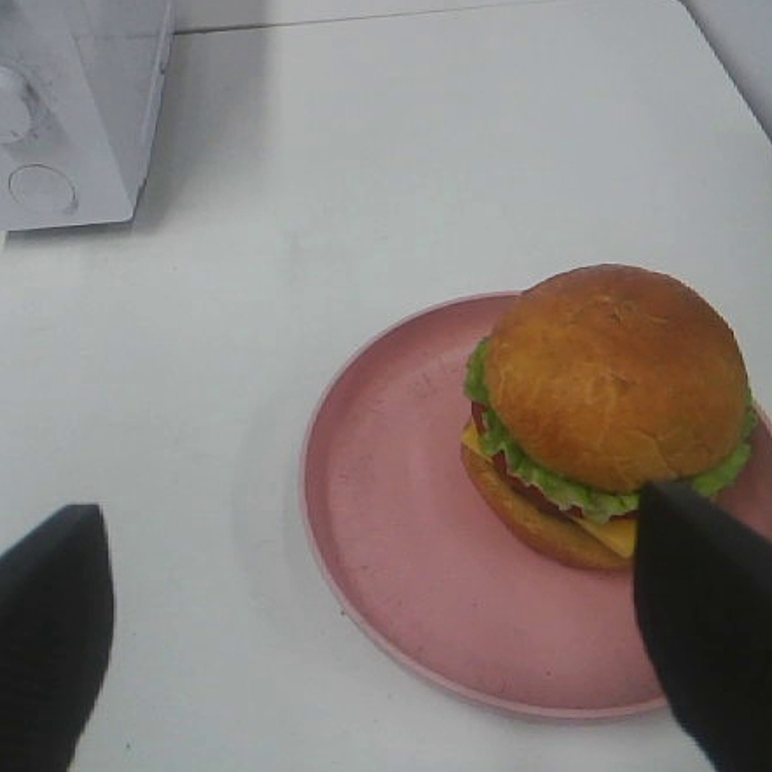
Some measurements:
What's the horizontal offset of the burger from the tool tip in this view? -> I'd say 3.6 in to the right.
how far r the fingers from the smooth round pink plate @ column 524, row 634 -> About 10.2 in from the smooth round pink plate.
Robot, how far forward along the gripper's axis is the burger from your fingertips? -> Still 7.7 in.
